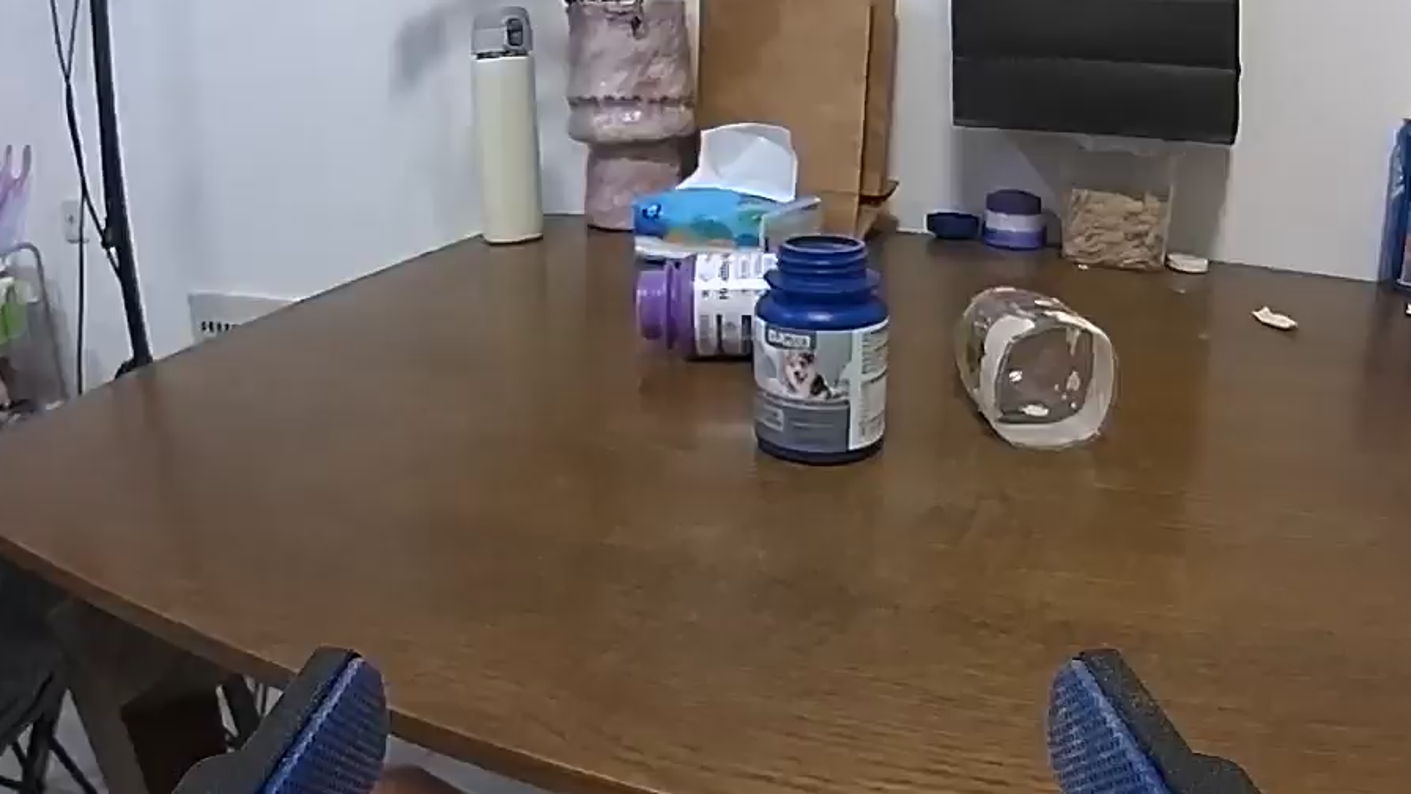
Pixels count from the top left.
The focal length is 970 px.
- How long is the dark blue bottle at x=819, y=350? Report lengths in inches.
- I'd say 4 inches.
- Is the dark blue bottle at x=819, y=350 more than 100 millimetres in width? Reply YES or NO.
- NO
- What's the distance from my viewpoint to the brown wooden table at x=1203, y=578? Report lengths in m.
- It's roughly 0.34 metres from the lens.
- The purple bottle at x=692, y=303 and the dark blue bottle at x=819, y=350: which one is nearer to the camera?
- Going with the dark blue bottle.
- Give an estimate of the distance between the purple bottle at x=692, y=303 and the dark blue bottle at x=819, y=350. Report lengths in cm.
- Roughly 15 centimetres in a straight line.
